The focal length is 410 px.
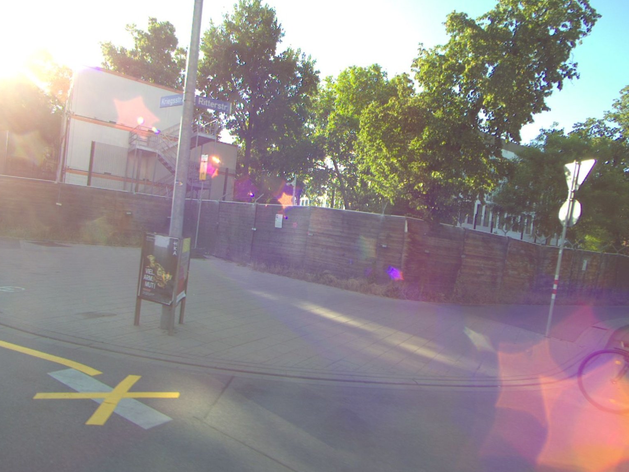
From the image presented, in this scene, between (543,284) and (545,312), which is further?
(543,284)

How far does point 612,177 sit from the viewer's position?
54.2ft

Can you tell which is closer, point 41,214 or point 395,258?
point 395,258

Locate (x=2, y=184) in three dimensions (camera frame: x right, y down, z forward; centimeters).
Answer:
(-1144, -179, 1511)

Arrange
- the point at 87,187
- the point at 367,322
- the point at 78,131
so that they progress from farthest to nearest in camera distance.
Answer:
the point at 78,131 > the point at 87,187 > the point at 367,322

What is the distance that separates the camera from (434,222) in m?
11.7

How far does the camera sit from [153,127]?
961 inches

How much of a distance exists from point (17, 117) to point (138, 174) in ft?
63.1

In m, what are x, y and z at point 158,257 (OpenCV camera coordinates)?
(-2.08, 0.28, 5.47)

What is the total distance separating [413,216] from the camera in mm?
11062

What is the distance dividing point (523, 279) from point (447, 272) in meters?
4.29

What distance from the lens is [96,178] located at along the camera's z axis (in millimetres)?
22918

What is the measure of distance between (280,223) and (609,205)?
48.2 feet

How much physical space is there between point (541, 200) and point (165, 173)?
67.4ft

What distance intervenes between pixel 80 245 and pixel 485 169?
1385 cm

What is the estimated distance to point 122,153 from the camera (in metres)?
23.6

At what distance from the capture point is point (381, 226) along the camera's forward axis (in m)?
11.5

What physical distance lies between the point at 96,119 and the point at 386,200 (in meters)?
18.8

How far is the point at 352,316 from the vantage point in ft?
26.2

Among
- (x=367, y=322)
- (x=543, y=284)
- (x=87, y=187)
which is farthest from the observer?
(x=87, y=187)

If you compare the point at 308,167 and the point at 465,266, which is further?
the point at 308,167

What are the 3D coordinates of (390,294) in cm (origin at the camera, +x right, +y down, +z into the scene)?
(208, 155, 1101)

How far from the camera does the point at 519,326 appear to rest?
374 inches
